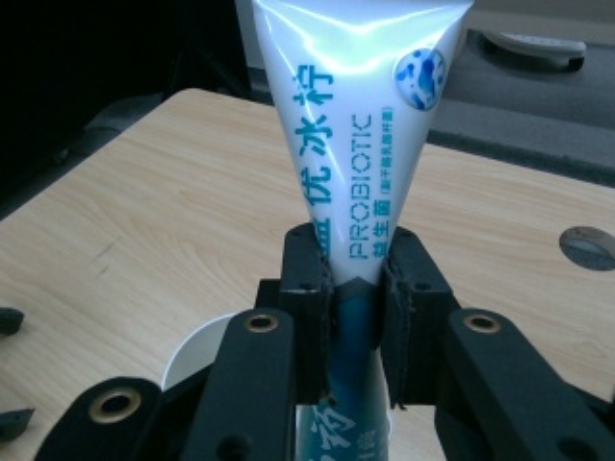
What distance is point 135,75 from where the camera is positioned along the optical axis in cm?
149.6

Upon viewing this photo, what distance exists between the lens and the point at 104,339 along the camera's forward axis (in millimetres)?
344

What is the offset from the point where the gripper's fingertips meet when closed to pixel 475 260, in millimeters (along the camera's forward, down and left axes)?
(242, 19, -134)

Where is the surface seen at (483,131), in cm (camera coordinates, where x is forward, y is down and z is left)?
(143.8, -34.4, -61.1)

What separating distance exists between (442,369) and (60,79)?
1529mm

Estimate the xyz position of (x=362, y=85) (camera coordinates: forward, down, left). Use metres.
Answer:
(0.070, -0.024, -0.009)

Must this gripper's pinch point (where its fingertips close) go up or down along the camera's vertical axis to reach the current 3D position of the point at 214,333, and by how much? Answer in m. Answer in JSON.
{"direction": "down", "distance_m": 0.051}

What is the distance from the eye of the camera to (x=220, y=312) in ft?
1.144

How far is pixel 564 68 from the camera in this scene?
5.419 ft

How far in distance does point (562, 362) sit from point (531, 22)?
1.208 m

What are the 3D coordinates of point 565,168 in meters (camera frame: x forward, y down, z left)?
(1.275, -0.193, -0.801)

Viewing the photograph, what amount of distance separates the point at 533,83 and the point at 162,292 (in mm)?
1709

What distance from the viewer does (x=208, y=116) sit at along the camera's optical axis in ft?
1.844

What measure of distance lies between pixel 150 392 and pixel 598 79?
198.6 cm

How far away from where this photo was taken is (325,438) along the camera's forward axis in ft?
0.319

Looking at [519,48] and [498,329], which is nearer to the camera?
[498,329]

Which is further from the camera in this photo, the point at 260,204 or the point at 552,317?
the point at 260,204

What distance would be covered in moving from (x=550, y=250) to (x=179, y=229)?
34.3 cm

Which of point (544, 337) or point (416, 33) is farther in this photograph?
point (544, 337)

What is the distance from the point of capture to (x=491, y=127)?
4.756ft

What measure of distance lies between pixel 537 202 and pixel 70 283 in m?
0.444

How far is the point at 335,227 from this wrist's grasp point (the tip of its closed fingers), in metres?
0.031

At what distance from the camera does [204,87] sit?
5.127ft

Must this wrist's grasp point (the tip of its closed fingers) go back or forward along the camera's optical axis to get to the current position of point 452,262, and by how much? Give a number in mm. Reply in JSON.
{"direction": "forward", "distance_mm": 243}

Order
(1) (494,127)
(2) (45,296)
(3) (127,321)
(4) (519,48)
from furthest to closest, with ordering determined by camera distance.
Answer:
(4) (519,48)
(1) (494,127)
(2) (45,296)
(3) (127,321)

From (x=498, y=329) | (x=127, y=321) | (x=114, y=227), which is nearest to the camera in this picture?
(x=498, y=329)

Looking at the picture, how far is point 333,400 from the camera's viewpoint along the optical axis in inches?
3.66
